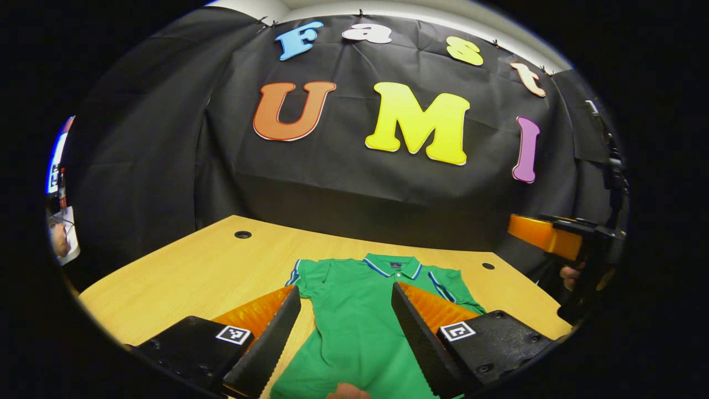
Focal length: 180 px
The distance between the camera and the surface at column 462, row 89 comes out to 18 inches.
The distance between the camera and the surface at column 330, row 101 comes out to 21 inches.
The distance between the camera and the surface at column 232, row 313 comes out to 3 inches.
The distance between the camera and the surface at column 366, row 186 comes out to 22 inches.
